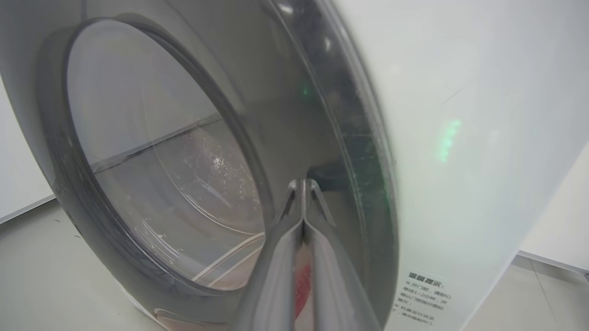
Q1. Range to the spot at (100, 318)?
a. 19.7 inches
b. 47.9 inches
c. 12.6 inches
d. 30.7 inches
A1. a. 19.7 inches

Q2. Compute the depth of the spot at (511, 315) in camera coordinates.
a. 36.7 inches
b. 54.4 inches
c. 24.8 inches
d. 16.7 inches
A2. c. 24.8 inches

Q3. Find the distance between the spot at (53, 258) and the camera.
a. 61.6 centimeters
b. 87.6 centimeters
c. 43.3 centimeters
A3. a. 61.6 centimeters

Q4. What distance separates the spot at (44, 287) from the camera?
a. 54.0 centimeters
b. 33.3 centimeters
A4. a. 54.0 centimeters

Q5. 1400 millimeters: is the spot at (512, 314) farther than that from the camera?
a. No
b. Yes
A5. a. No

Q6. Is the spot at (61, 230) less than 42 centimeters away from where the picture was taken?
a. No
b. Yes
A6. a. No

